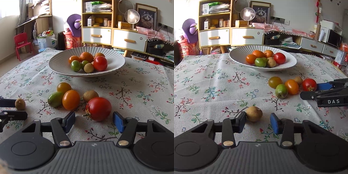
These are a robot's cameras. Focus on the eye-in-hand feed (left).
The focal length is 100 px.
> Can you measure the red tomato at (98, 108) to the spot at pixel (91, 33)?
about 45 inches
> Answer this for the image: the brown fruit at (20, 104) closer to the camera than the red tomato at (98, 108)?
no
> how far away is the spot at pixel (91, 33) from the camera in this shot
about 42 inches
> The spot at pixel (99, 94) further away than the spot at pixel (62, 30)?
no
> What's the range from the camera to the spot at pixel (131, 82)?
about 9 inches
